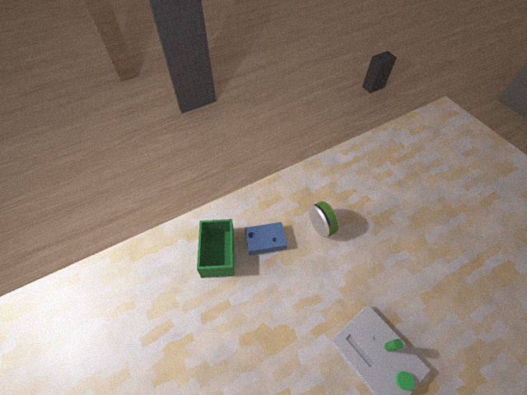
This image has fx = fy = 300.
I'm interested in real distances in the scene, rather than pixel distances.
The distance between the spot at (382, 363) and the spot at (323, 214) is 31.8cm.
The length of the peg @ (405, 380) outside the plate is 1.1cm.
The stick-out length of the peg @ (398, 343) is 5.3cm.
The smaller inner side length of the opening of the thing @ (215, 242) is 6.6cm.
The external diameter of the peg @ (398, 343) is 1.7cm.
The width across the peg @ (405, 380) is 3.1cm.
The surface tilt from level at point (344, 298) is 0 deg.
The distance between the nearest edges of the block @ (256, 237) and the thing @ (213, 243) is 2.8cm.
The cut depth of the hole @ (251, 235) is 1.0cm.
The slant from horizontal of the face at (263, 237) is 0 deg.
